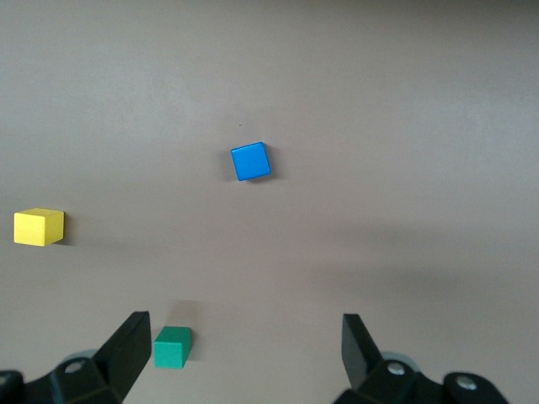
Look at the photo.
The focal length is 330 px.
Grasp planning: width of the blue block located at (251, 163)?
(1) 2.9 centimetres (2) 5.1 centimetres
2
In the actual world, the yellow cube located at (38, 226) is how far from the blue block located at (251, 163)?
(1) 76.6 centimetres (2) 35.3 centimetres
2
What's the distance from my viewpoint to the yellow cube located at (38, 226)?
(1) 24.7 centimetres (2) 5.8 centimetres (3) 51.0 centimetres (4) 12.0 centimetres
3
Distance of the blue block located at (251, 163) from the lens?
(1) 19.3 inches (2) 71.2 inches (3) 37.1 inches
1
